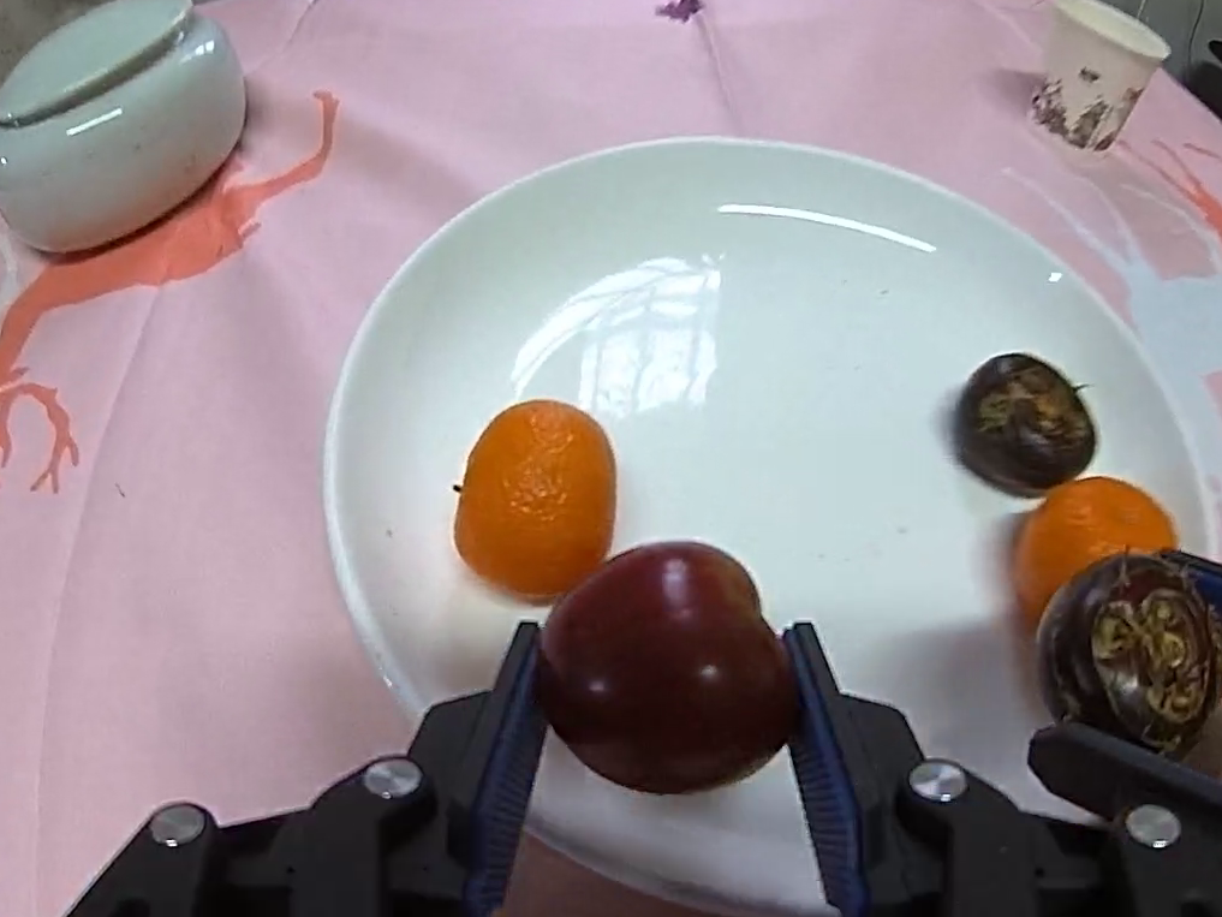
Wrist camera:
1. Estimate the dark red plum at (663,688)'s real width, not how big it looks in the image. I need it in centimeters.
3.6 centimeters
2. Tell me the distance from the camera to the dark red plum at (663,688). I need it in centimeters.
9.7 centimeters
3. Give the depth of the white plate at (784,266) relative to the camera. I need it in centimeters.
25.6 centimeters
